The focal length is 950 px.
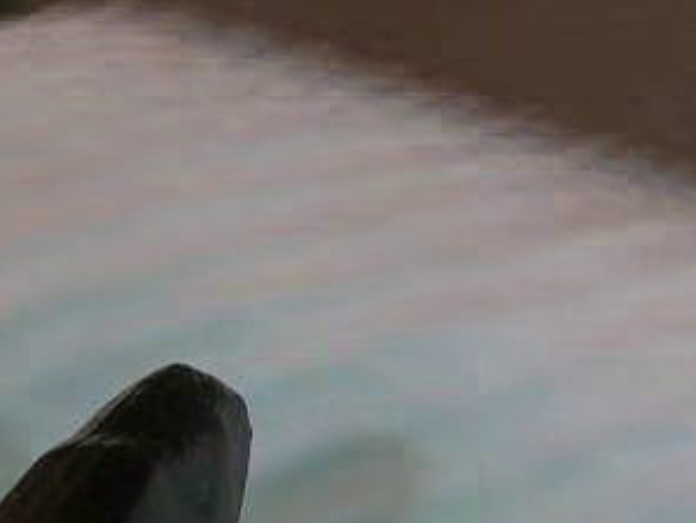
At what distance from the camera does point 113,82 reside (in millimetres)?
298

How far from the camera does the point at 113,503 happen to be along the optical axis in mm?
75

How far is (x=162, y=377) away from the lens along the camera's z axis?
10.2cm

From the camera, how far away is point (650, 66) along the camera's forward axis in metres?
0.40

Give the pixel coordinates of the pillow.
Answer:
(550, 500)
